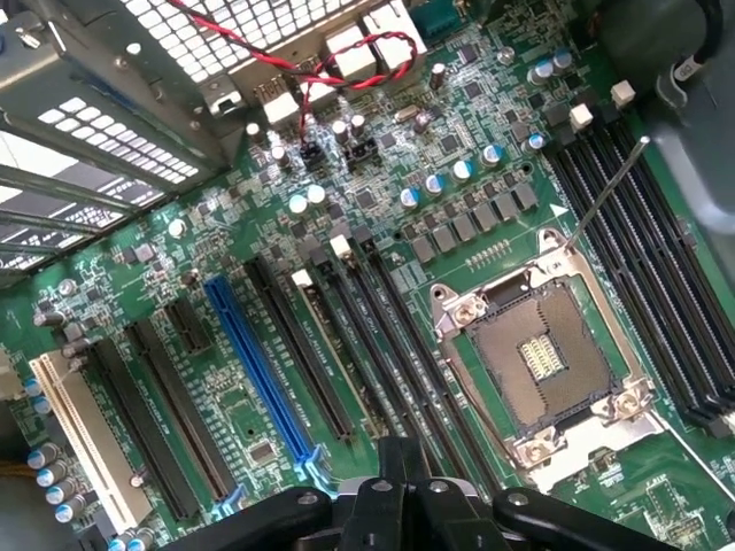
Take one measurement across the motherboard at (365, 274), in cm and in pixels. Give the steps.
Physical size ≈ 32.0 cm
Endpoints: (35, 274), (721, 274)
Size in pixels = 721 − 35 = 686 px
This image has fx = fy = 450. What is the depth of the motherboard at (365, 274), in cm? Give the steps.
Distance = focal length × physical size ÷ size in pixels = 450 × 32.0 ÷ 686 = 21.0 cm
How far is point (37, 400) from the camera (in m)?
0.202
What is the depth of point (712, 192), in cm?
19.4
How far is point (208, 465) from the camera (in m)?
0.204
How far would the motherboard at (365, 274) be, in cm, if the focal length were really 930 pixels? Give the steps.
Distance = focal length × physical size ÷ size in pixels = 930 × 32.0 ÷ 686 = 43.4 cm
